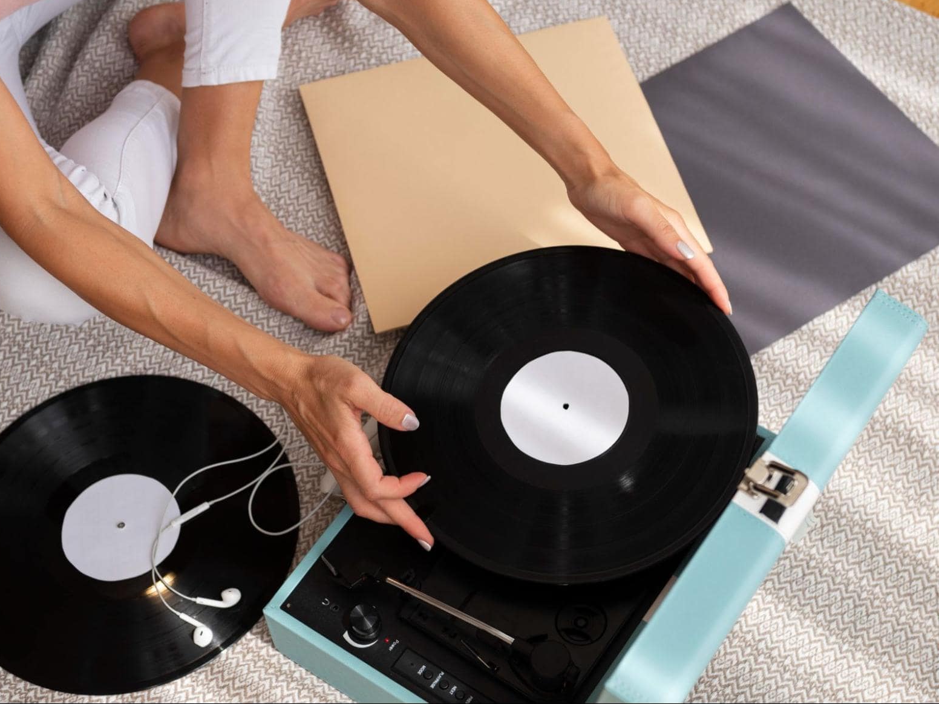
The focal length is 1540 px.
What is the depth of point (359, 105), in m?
1.535
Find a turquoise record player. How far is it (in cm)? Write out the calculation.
Pixel: (598, 620)
Endpoints: (322, 678), (922, 334)
Size in pixels = √((922 - 322)² + (678 - 334)²) = 692 px
True size ≈ 48.0 cm
Distance = focal length · true size / size in pixels = 1540 · 48.0 / 692 = 106.8 cm
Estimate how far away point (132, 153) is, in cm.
138.1
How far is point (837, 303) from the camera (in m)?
1.400
